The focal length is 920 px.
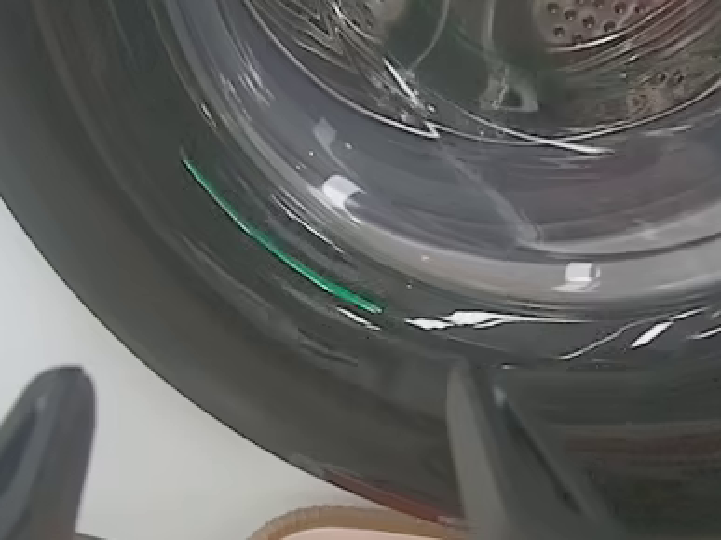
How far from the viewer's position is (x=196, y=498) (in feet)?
1.890

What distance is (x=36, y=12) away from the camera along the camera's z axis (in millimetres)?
357

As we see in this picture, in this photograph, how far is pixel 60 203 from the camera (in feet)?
1.313

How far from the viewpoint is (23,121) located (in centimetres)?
38.2

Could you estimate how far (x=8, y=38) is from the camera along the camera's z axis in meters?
0.362

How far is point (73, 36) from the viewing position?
36.6cm

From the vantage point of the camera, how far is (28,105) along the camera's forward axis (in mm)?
378

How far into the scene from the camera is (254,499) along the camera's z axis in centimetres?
57.0
